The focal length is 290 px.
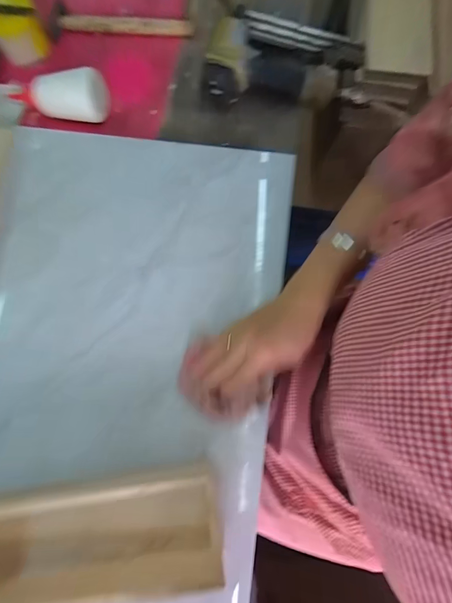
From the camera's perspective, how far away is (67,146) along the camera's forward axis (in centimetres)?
44.7

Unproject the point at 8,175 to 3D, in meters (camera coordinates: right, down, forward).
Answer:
(-0.328, -0.187, 0.433)

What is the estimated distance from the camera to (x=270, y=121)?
0.49 metres

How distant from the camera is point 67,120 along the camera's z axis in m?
0.47

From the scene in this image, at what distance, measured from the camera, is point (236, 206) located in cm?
43.3

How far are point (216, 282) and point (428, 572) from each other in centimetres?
32.3

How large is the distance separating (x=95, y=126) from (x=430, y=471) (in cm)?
57.0

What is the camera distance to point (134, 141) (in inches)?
17.71

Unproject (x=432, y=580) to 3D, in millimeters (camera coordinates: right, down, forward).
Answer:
(107, 146, 152)

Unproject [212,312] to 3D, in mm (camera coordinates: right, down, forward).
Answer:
(-19, 17, 386)

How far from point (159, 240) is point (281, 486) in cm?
38.4

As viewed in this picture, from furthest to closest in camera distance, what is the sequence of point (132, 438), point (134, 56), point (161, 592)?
point (134, 56) → point (132, 438) → point (161, 592)

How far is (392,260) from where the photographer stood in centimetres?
23.5

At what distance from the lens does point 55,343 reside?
37.5 centimetres

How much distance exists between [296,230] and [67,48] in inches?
24.37

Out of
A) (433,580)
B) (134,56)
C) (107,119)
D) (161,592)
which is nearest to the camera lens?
(433,580)

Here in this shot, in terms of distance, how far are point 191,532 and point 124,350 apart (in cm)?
22.9

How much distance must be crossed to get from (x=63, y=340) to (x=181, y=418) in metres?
0.19

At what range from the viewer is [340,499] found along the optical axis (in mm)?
323

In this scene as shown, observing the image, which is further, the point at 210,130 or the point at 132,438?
the point at 210,130

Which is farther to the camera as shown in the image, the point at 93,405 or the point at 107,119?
the point at 107,119

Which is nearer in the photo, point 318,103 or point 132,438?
point 132,438

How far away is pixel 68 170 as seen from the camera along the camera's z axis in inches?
17.20
